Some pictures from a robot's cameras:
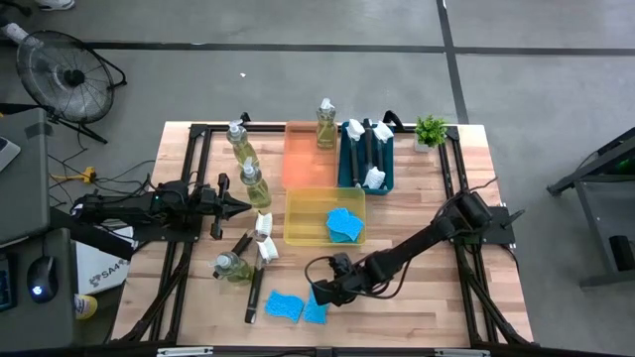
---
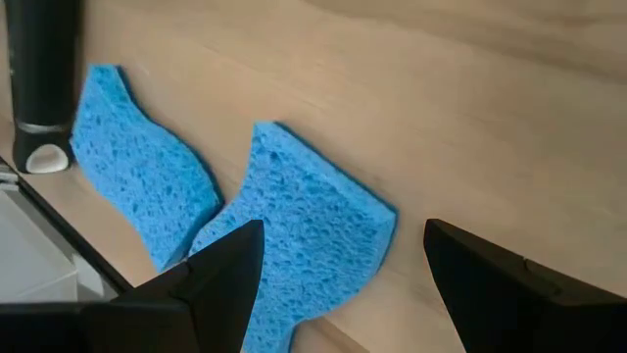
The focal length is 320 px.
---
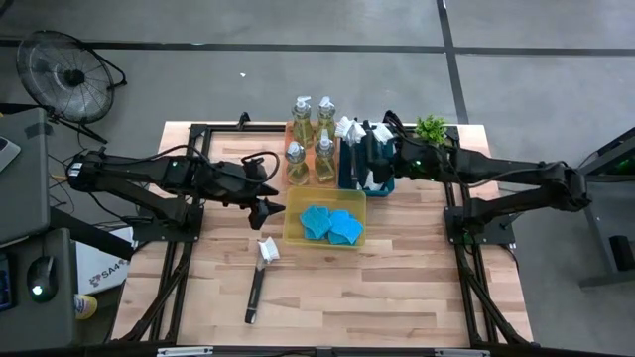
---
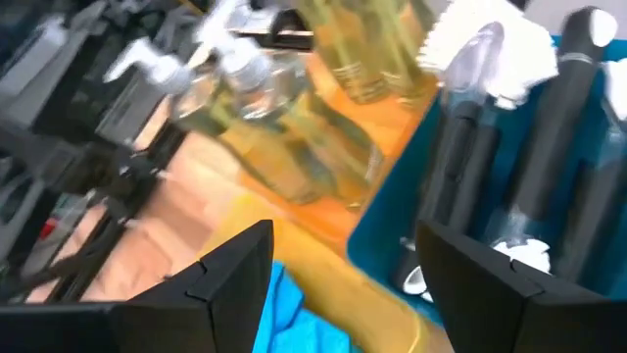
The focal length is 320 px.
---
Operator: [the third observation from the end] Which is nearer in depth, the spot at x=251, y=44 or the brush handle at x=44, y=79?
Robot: The spot at x=251, y=44.
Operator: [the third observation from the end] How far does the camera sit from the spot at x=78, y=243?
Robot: About 26.9 centimetres.
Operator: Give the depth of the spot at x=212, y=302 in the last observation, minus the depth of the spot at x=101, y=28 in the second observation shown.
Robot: -12.5 centimetres.
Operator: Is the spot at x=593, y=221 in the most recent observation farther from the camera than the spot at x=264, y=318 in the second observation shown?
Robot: Yes.
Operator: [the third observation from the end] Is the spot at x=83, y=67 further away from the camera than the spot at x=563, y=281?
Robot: Yes.
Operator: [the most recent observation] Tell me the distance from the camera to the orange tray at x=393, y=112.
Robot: About 39.9 centimetres.
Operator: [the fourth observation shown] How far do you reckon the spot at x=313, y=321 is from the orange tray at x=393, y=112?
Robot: About 25.9 centimetres.
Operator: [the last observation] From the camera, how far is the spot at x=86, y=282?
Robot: About 58.9 centimetres.
